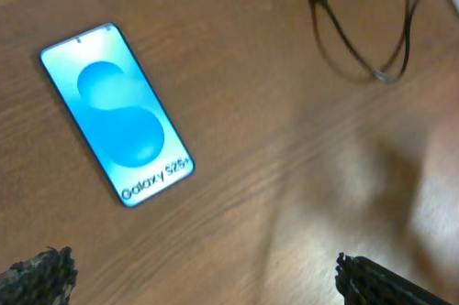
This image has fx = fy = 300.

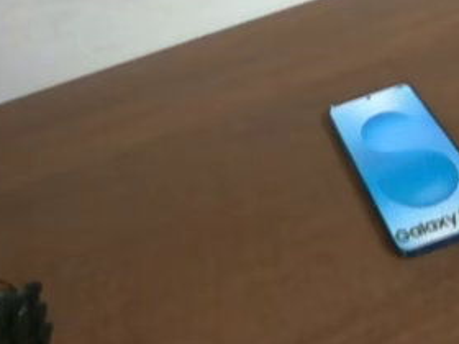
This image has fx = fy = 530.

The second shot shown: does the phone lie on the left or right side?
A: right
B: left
A
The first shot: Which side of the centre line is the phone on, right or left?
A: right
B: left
B
